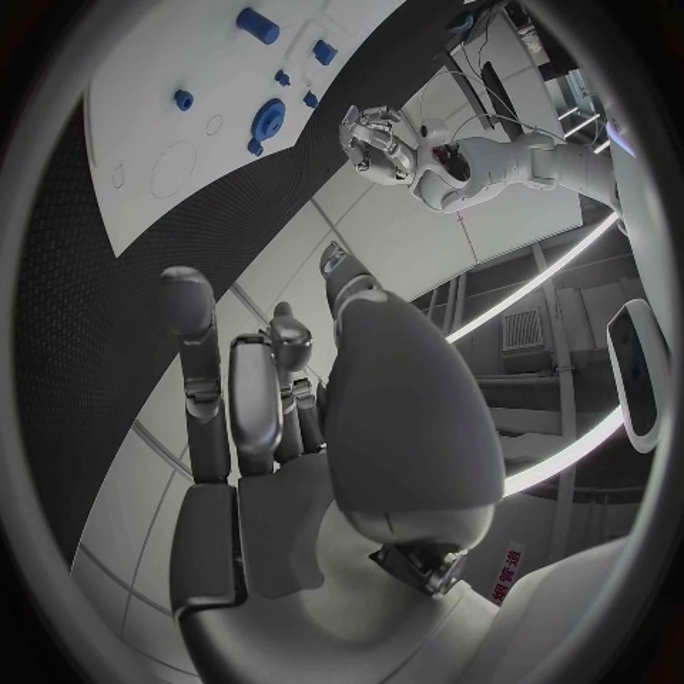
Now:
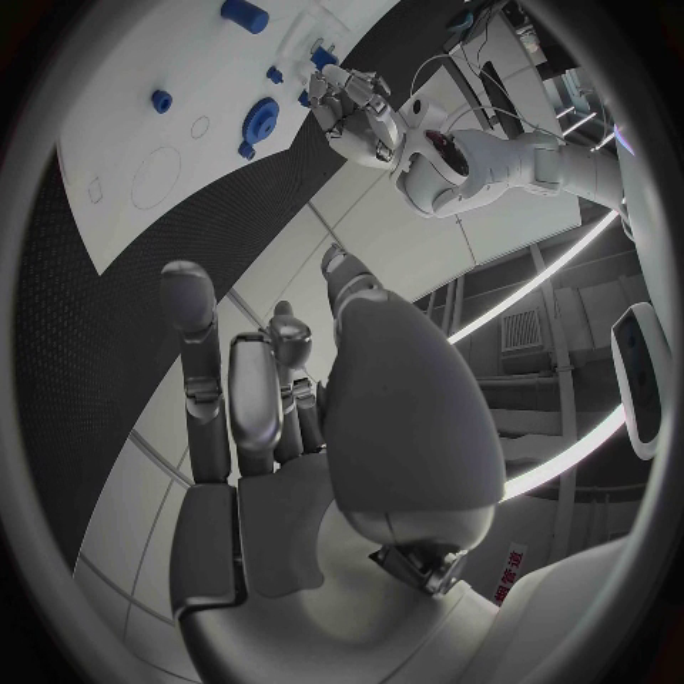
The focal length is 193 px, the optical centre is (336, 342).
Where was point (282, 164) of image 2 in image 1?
[288, 161]
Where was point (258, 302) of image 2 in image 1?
[261, 297]
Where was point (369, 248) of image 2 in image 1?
[371, 245]
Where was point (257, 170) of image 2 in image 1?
[263, 166]
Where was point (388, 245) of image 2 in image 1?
[390, 242]
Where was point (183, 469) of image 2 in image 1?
[185, 460]
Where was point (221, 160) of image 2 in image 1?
[232, 155]
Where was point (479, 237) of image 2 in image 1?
[480, 235]
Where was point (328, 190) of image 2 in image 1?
[331, 187]
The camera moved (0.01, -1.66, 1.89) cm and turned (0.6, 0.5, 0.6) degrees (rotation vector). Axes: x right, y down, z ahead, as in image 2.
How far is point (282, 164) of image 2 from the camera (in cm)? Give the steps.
Same point in image 1: (288, 161)
Lens distortion: too large to triangulate
Depth ~ 39.3 cm
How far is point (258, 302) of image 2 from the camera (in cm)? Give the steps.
Same point in image 1: (261, 297)
Lens distortion: small
Corrected for the turn = (261, 297) rotated by (-0.6, -0.5, -0.6) degrees = (259, 300)
Parallax in y = 300 - 302 = -2 px, too small to triangulate
Depth ~ 141.2 cm
